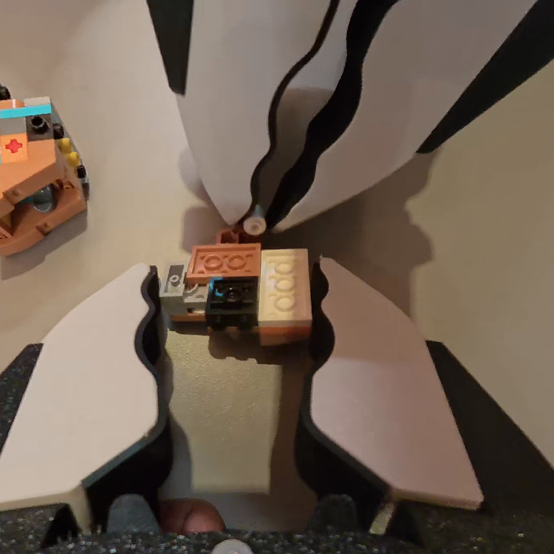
### Does pixel (78, 371) or the larger tan lego build @ (12, 168) sit farther from the camera?
[A] pixel (78, 371)
[B] the larger tan lego build @ (12, 168)
[B] the larger tan lego build @ (12, 168)

### In three-dimensional space, how far apart are the larger tan lego build @ (12, 168) and pixel (158, 172)?
[A] 5.5 centimetres
[B] 2.9 centimetres
[A] 5.5 centimetres

### Which has more distance from the camera: pixel (461, 414) or pixel (255, 449)?
[A] pixel (461, 414)
[B] pixel (255, 449)
[B] pixel (255, 449)

### How much distance separates the camera from pixel (368, 460)?
[A] 3.9 centimetres
[B] 6.7 centimetres
[C] 2.3 centimetres
[B] 6.7 centimetres

### What's the depth of pixel (158, 172) in this frame?
[A] 9.6 centimetres
[B] 15.9 centimetres
[C] 43.6 centimetres
[D] 26.3 centimetres
[B] 15.9 centimetres

